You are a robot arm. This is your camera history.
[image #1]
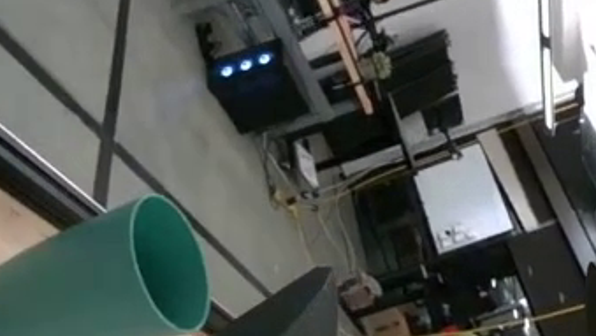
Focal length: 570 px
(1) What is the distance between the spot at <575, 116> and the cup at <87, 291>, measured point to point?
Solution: From the spot at <575, 116> to the cup at <87, 291> it is 18 feet.
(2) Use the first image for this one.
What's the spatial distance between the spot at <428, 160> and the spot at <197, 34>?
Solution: Straight-line distance, the spot at <428, 160> to the spot at <197, 34>: 7 feet.
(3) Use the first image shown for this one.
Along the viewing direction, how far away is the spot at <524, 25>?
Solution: Judging by eye, the spot at <524, 25> is 15 feet from the camera.
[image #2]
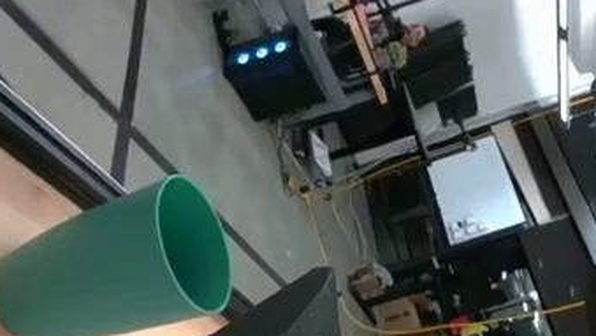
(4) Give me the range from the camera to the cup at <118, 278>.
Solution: Seen from the camera, the cup at <118, 278> lies at a depth of 1 foot.
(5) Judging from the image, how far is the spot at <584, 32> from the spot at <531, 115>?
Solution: In the real scene, the spot at <584, 32> and the spot at <531, 115> are separated by 3 feet, point to point.
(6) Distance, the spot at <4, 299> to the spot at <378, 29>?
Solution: Straight-line distance, the spot at <4, 299> to the spot at <378, 29>: 12 feet.
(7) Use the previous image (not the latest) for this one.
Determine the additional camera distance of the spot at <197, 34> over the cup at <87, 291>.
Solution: The additional distance from the camera to the spot at <197, 34>, beyond the cup at <87, 291>, is 11 feet.
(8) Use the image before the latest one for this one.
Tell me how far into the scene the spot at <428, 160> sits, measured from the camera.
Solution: The picture puts the spot at <428, 160> at a depth of 16 feet.
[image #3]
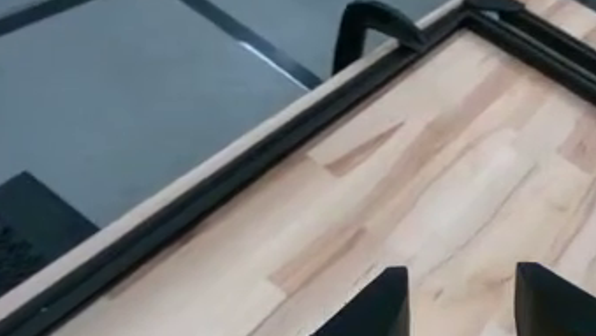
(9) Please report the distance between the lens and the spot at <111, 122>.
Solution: The distance between the lens and the spot at <111, 122> is 6 feet.
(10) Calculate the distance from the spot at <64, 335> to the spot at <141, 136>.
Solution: The vector from the spot at <64, 335> to the spot at <141, 136> has a length of 4 feet.
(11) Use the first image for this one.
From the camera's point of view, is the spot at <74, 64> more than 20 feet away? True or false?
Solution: false
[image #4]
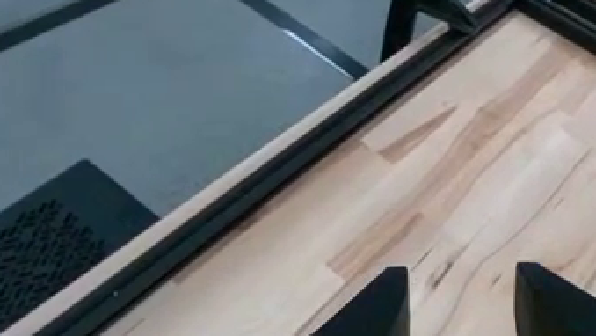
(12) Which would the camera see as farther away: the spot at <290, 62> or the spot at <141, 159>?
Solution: Depth comparison of the spot at <290, 62> and the spot at <141, 159>: the farther is the spot at <290, 62>.
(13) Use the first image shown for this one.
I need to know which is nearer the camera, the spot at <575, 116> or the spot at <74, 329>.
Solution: When the spot at <575, 116> and the spot at <74, 329> are compared by distance to the camera, the closer is the spot at <74, 329>.
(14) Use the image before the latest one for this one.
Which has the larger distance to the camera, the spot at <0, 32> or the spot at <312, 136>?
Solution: Between the spot at <312, 136> and the spot at <0, 32>, the one that lies farther from the camera is the spot at <0, 32>.
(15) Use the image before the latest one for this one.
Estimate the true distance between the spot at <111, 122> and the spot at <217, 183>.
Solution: Straight-line distance, the spot at <111, 122> to the spot at <217, 183>: 4 feet.
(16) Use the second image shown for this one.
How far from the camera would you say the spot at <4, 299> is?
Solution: Seen from the camera, the spot at <4, 299> lies at a depth of 1 foot.
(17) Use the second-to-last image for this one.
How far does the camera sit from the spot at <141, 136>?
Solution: The camera is separated from the spot at <141, 136> by 6 feet.
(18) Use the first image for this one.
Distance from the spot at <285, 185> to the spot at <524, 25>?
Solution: Going straight from the spot at <524, 25> to the spot at <285, 185> covers 8 feet.
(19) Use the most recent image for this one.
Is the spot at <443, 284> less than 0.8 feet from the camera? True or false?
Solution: false
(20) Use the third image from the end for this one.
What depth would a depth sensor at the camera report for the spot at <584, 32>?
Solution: The picture puts the spot at <584, 32> at a depth of 15 feet.
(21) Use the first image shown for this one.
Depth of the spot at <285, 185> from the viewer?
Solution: The spot at <285, 185> appears at a camera distance of 14 feet.
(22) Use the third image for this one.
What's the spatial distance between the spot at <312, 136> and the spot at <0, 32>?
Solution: The distance of the spot at <312, 136> from the spot at <0, 32> is about 6 feet.
